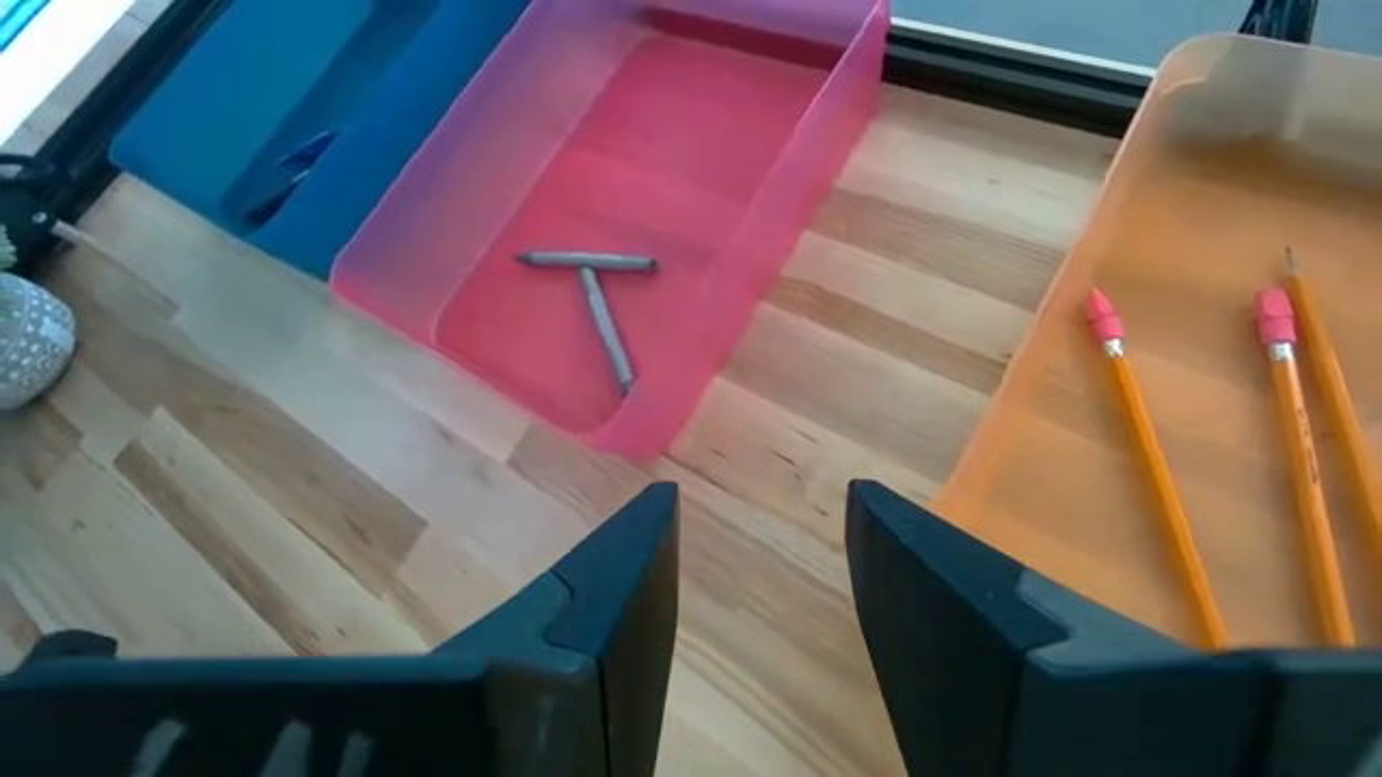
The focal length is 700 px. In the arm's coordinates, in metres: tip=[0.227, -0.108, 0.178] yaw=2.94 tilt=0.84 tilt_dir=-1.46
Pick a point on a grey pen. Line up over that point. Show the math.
Grey pen: pixel (597, 301)
Where the gripper would land: (884, 630)
Gap right in the image ≈ -0.129 m
Gap up in the image ≈ 0.165 m
Image right, in the arm's axes = (cos(yaw), sin(yaw)) = (cos(2.94), sin(2.94)) = (-0.980, 0.200)
Image up, in the arm's axes = (-sin(yaw), cos(yaw)) = (-0.200, -0.980)
Move = gap right * image right + gap up * image up = -0.129 * (-0.980, 0.200) + 0.165 * (-0.200, -0.980) = (0.093, -0.188) m
New position = tip + move = (0.227, -0.108) + (0.093, -0.188) = (0.320, -0.296) m
Distance to move = sqrt(0.093^2 + (-0.188)^2) = 0.210 m
Lined up before the move (within 0.02 m)? 0.210 >= 0.02, so no
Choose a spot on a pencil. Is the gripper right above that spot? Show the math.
Pencil: pixel (1106, 322)
Where the gripper would land: (884, 630)
Gap right in the image ≈ 0.101 m
Gap up in the image ≈ 0.117 m
Image right, in the arm's axes = (cos(yaw), sin(yaw)) = (cos(2.94), sin(2.94)) = (-0.980, 0.200)
Image up, in the arm's axes = (-sin(yaw), cos(yaw)) = (-0.200, -0.980)
Move = gap right * image right + gap up * image up = 0.101 * (-0.980, 0.200) + 0.117 * (-0.200, -0.980) = (-0.122, -0.094) m
New position = tip + move = (0.227, -0.108) + (-0.122, -0.094) = (0.105, -0.202) m
Distance to move = sqrt((-0.122)^2 + (-0.094)^2) = 0.154 m
Lined up (within 0.02 m)? 0.154 >= 0.02, so no
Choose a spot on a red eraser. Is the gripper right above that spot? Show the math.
Red eraser: pixel (1275, 303)
Where the gripper would land: (884, 630)
Gap right in the image ≈ 0.163 m
Gap up in the image ≈ 0.118 m
Image right, in the arm's axes = (cos(yaw), sin(yaw)) = (cos(2.94), sin(2.94)) = (-0.980, 0.200)
Image up, in the arm's axes = (-sin(yaw), cos(yaw)) = (-0.200, -0.980)
Move = gap right * image right + gap up * image up = 0.163 * (-0.980, 0.200) + 0.118 * (-0.200, -0.980) = (-0.183, -0.083) m
New position = tip + move = (0.227, -0.108) + (-0.183, -0.083) = (0.044, -0.191) m
Distance to move = sqrt((-0.183)^2 + (-0.083)^2) = 0.201 m
Lined up (within 0.02 m)? 0.201 >= 0.02, so no
